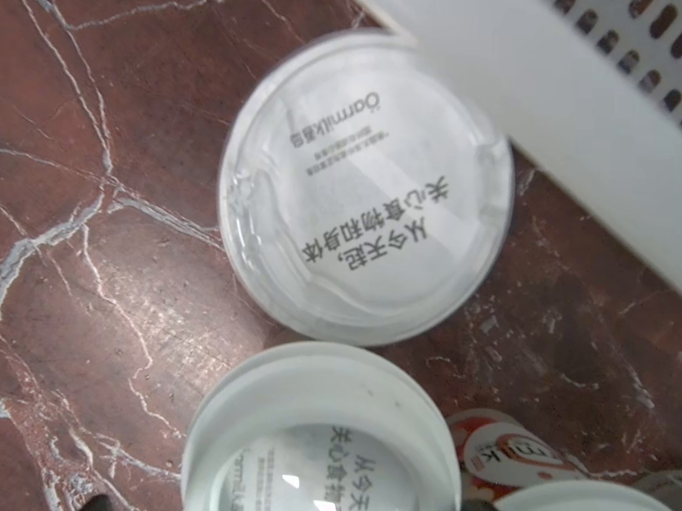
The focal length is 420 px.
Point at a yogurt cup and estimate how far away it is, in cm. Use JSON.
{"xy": [367, 171], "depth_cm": 10.4}
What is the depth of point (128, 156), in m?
0.162
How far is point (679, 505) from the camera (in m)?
0.156
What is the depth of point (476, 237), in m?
0.104
